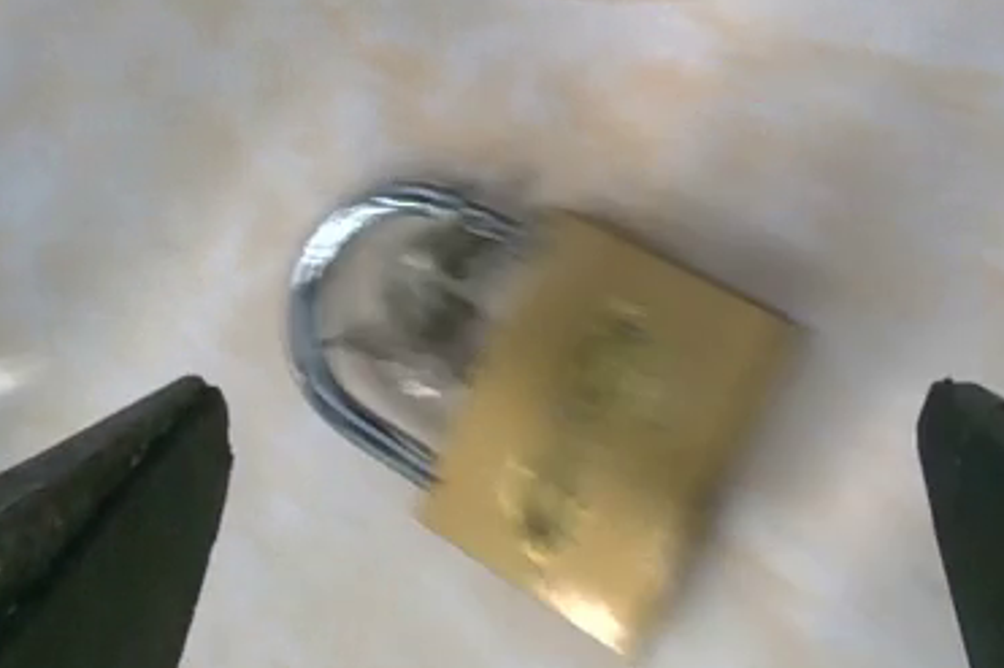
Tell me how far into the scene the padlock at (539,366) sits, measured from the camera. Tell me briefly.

Roughly 8.3 inches.

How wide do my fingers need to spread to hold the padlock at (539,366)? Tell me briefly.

That'd be about 2.6 inches.

